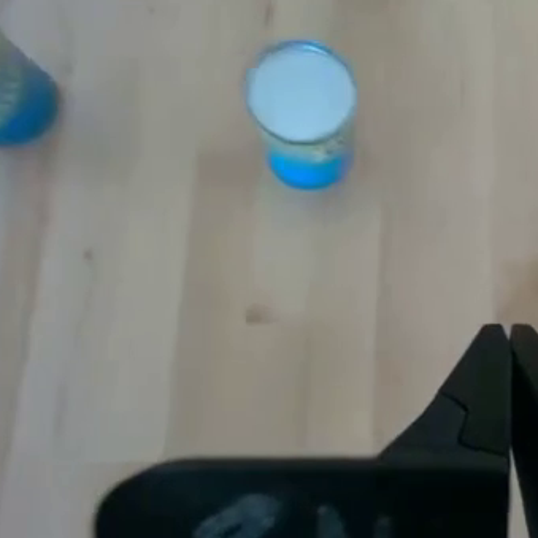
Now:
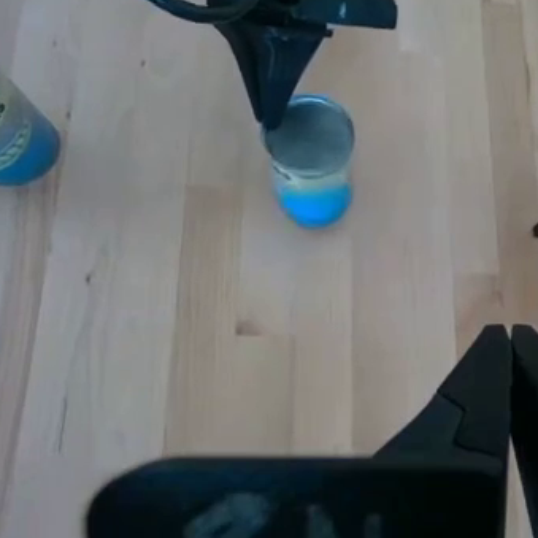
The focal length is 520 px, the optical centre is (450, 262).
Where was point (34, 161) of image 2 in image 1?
[27, 119]
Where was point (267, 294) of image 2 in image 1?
[283, 278]
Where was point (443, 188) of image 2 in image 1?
[487, 160]
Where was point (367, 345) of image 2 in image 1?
[393, 339]
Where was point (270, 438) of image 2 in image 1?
[282, 439]
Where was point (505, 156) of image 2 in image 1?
out of view
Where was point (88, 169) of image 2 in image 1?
[89, 130]
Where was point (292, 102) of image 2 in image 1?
moved
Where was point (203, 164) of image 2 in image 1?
[216, 127]
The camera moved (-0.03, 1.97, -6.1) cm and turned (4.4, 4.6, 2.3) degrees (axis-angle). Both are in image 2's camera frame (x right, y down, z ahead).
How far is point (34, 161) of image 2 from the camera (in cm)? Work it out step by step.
In image 1: (27, 119)
Lens distortion: too large to triangulate
Depth by eye ≈ 39.8 cm
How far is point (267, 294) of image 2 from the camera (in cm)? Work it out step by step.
In image 1: (283, 278)
Lens distortion: small
Without the rotation = (283, 278) rotated by (-4.4, -4.6, -2.3) degrees = (236, 327)
Disparity in y = 327 − 294 = 33 px
Pixels from centre = 327 − 262 = 65 px
Depth = (focal length × move down − pixels from centre × move ahead) / disparity = (520 × 1.97 − 65 × (-6.1)) / 33 = (1024.4 − (-396.5)) / 33 = 1420.9 / 33 = 43.1 cm
